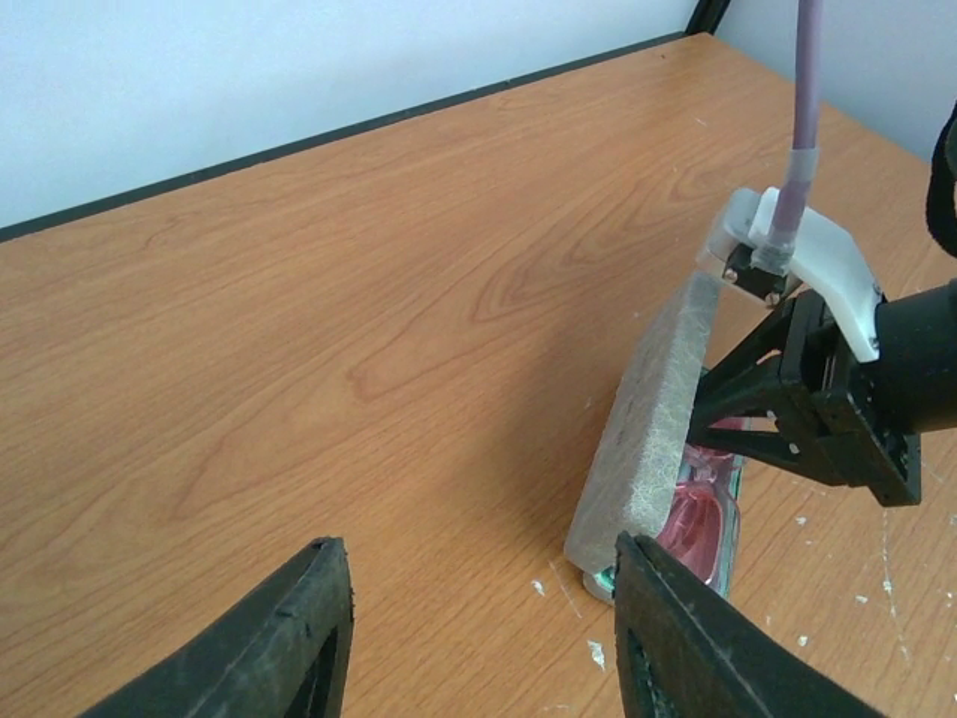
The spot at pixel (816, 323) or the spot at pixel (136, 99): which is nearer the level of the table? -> The spot at pixel (136, 99).
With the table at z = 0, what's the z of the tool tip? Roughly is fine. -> 181 millimetres.
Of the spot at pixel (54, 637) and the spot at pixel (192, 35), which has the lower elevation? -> The spot at pixel (54, 637).
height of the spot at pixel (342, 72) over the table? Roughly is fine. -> 29 millimetres.
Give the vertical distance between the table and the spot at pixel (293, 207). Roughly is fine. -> 0 millimetres.
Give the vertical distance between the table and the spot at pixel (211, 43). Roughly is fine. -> 70 millimetres.
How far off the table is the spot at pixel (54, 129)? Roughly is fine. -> 36 millimetres.
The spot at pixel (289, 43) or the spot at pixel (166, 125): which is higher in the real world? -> The spot at pixel (289, 43).
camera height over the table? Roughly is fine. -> 275 millimetres.
